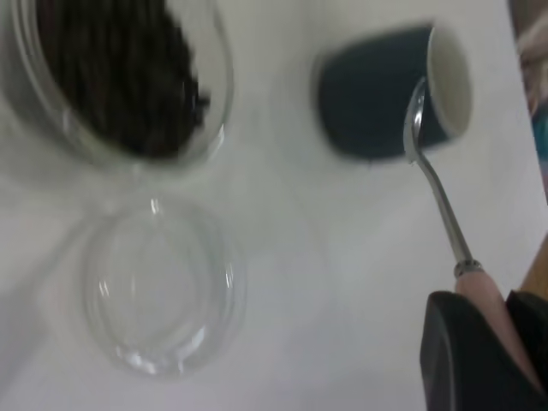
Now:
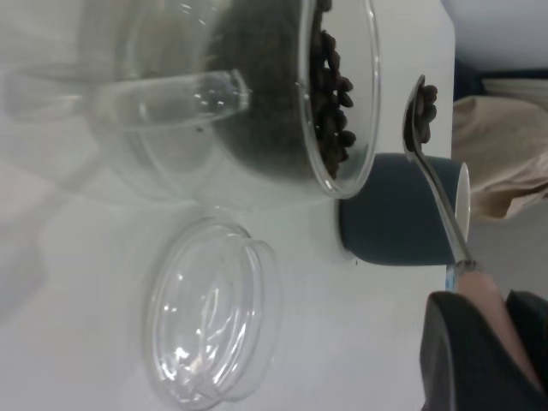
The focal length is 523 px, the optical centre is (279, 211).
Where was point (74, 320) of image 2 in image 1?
[18, 335]
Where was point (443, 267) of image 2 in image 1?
[525, 118]
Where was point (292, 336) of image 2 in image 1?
[299, 264]
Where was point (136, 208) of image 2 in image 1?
[49, 222]
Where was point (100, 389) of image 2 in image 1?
[71, 378]
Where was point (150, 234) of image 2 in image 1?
[75, 238]
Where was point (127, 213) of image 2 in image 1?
[39, 231]
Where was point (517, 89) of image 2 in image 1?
out of view
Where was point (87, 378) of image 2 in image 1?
[52, 374]
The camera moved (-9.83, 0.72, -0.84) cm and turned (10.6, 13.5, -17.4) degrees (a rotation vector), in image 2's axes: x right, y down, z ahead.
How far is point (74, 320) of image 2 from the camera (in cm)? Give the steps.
Same point in image 1: (18, 335)
Lens distortion: small
Without the rotation = (18, 335) rotated by (-10.6, -13.5, 17.4) degrees = (-230, 347)
Parallax in x = -230 - 74 = -304 px
Pixels from centre = -230 - 279 = -509 px
Depth = (focal length * move right - pixels from centre * move ahead) / parallax = (523 * (-9.83) - (-509) * (-0.84)) / (-304) = (-5141.09 - 427.56) / (-304) = -5568.65 / (-304) = 18.3 cm
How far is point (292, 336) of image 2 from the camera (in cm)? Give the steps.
Same point in image 1: (299, 264)
Lens distortion: small
Without the rotation = (299, 264) rotated by (-10.6, -13.5, 17.4) degrees = (141, 351)
Parallax in x = 141 - 292 = -151 px
Pixels from centre = 141 - 279 = -138 px
Depth = (focal length * move right - pixels from centre * move ahead) / parallax = (523 * (-9.83) - (-138) * (-0.84)) / (-151) = (-5141.09 - 115.92) / (-151) = -5257.01 / (-151) = 34.8 cm
